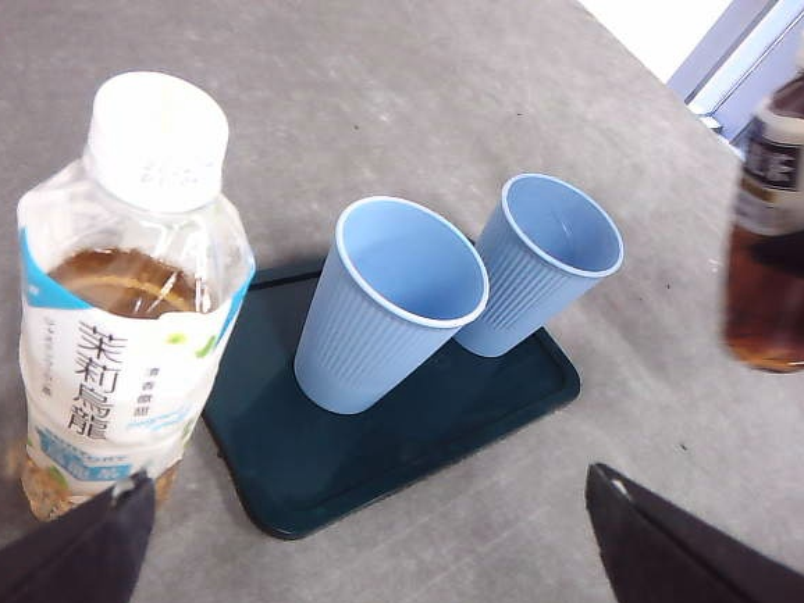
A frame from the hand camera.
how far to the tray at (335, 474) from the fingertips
approx 22.9 centimeters
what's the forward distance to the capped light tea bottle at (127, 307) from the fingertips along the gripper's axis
Approx. 4.9 centimeters.
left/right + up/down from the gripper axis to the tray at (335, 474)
Move the gripper 2.1 centimeters left and 12.2 centimeters down.
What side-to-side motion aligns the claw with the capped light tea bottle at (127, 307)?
That's 6.3 centimeters left.
